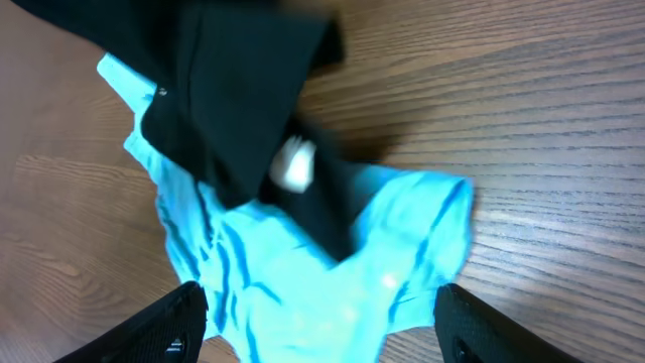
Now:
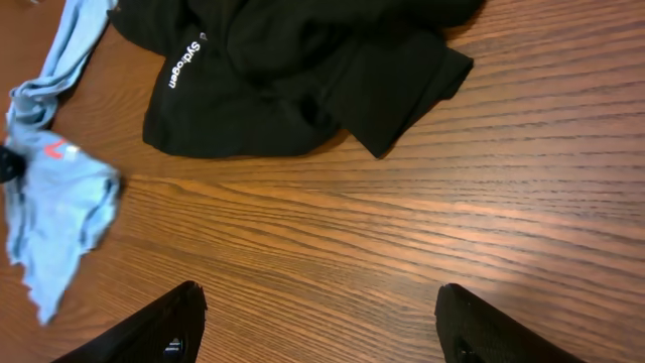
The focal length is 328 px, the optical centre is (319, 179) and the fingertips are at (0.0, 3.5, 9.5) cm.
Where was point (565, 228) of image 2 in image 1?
[612, 243]
